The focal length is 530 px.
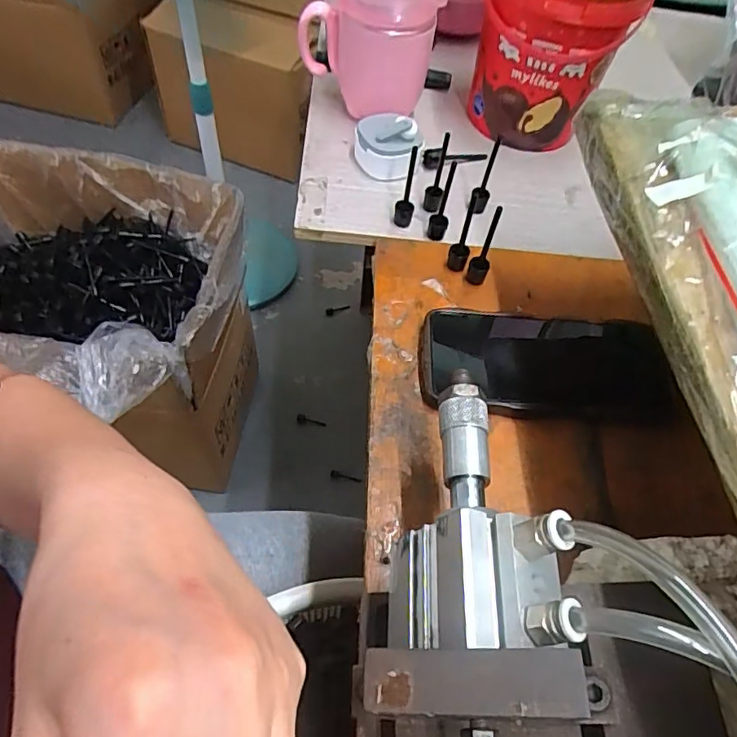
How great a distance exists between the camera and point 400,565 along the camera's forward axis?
0.220 m

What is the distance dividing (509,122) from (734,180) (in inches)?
11.41

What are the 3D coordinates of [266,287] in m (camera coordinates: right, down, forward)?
(-0.248, -0.189, 1.348)

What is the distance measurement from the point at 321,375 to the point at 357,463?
0.233 m

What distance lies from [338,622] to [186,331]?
0.423 metres

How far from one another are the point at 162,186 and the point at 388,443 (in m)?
0.726

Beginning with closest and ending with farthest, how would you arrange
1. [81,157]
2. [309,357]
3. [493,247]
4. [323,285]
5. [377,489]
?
[377,489]
[493,247]
[81,157]
[309,357]
[323,285]

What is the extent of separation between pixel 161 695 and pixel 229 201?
836 millimetres

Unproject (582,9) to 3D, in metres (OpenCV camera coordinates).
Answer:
(0.155, -0.256, 0.411)

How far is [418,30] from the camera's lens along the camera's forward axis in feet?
1.478

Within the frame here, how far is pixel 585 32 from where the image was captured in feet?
1.405

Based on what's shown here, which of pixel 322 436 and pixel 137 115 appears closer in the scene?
pixel 322 436

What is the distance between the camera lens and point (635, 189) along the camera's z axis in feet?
0.866

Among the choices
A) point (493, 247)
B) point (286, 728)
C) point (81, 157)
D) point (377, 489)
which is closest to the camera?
point (286, 728)

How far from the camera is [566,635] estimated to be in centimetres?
16.5

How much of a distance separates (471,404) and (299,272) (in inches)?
46.53

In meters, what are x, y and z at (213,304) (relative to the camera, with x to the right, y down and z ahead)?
(-0.202, -0.079, 0.720)

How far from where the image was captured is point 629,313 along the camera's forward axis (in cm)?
38.9

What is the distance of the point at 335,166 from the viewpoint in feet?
1.561

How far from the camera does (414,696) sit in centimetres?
16.0

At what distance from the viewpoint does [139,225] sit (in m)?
0.909

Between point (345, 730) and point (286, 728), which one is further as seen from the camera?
point (345, 730)

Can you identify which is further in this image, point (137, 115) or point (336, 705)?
point (137, 115)
